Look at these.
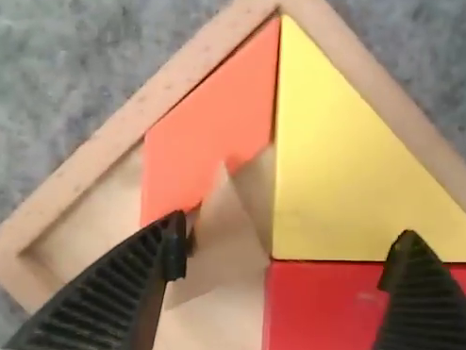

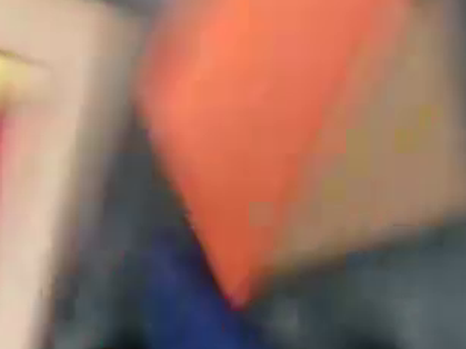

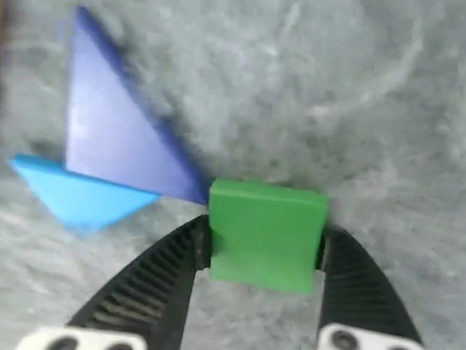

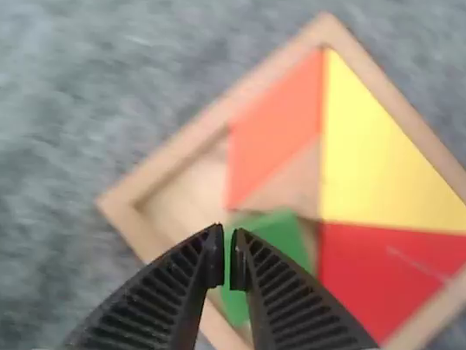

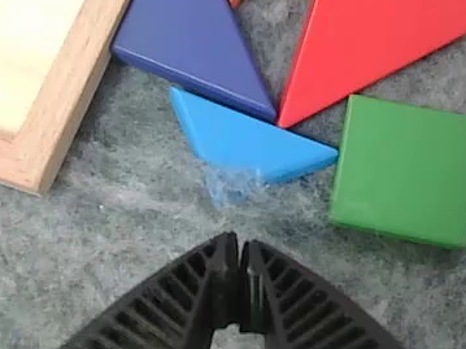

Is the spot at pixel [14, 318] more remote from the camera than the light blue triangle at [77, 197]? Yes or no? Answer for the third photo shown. Yes.
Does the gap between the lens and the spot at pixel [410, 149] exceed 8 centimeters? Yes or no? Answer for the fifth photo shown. Yes.
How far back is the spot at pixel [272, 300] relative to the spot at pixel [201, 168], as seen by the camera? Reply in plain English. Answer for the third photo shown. About 2.3 centimeters.
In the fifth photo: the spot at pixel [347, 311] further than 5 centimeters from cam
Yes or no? Yes.
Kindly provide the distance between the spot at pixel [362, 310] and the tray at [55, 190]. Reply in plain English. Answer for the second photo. ~5.4 centimeters
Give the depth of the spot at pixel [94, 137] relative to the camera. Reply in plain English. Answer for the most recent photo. 15.9 centimeters from the camera.
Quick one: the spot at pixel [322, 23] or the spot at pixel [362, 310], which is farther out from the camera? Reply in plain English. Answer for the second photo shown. The spot at pixel [362, 310] is more distant.
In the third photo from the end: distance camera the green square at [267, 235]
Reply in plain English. Approximately 11.1 centimeters.
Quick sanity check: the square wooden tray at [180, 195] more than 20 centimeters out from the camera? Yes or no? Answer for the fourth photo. No.
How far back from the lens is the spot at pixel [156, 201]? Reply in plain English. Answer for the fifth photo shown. It's 15.5 centimeters away.
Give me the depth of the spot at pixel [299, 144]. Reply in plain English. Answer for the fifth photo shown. The spot at pixel [299, 144] sits about 15.1 centimeters away.
